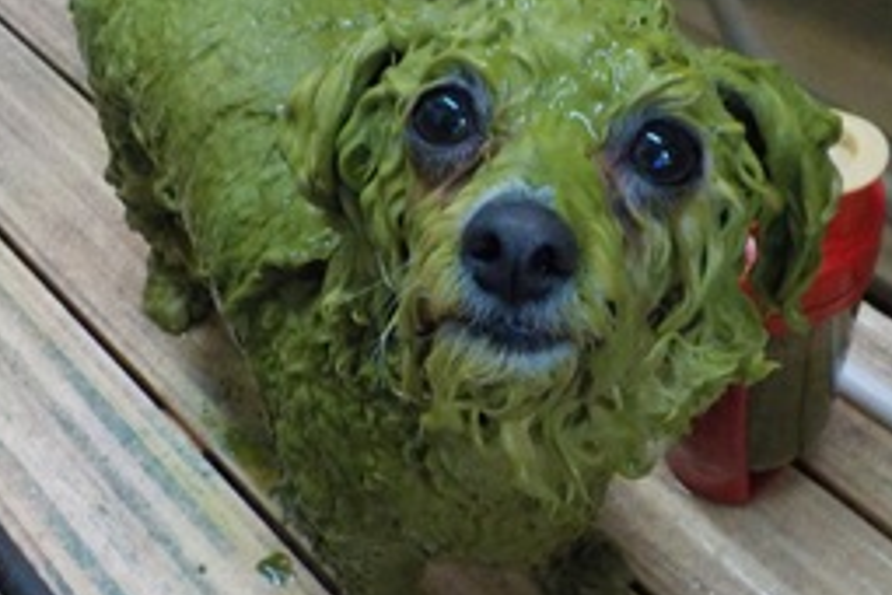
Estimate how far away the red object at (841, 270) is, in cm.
59.5
